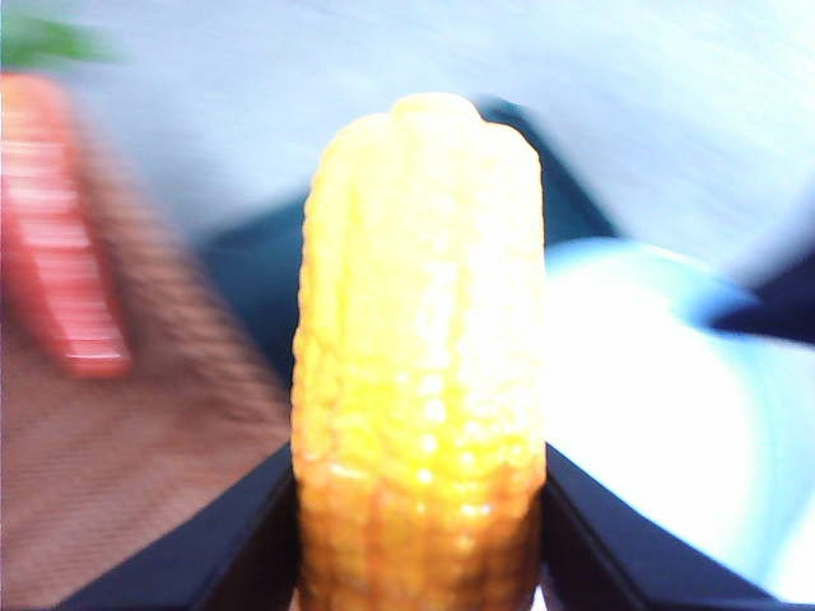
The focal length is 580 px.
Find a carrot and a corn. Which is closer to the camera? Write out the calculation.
Carrot: pixel (56, 242), depth ≈ 28.0 cm
Corn: pixel (419, 368), depth ≈ 8.5 cm
Compare the depths: 8.5 < 28.0
Closer: corn
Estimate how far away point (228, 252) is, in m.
0.337
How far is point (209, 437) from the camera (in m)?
0.296
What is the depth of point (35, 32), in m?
0.278
